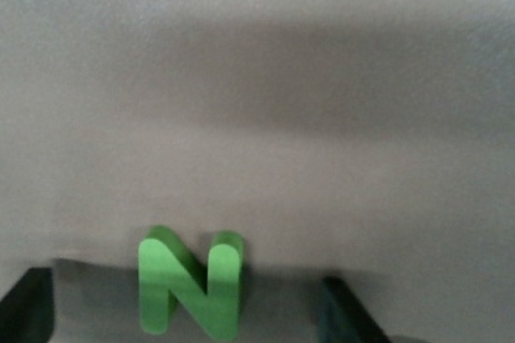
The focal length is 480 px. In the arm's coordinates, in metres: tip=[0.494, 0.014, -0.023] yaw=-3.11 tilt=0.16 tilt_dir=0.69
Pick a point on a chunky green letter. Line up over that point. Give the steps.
Chunky green letter: pixel (190, 283)
Spot straight below the gripper: (187, 296)
Offset right in the image: about 0.006 m
Offset up in the image: about 0.018 m
Image right, in the arm's axes = (cos(yaw), sin(yaw)) = (cos(-3.11), sin(-3.11)) = (-1.000, -0.032)
Image up, in the arm's axes = (-sin(yaw), cos(yaw)) = (0.032, -1.000)
Move = offset right * image right + offset up * image up = 0.006 * (-1.000, -0.032) + 0.018 * (0.032, -1.000) = (-0.005, -0.018) m
Target = tip + move = (0.494, 0.014) + (-0.005, -0.018) = (0.489, -0.004) m
Length of the move = sqrt((-0.005)^2 + (-0.018)^2) = 0.019 m
Already lined up (within 0.02 m)? 0.019 < 0.02, so yes
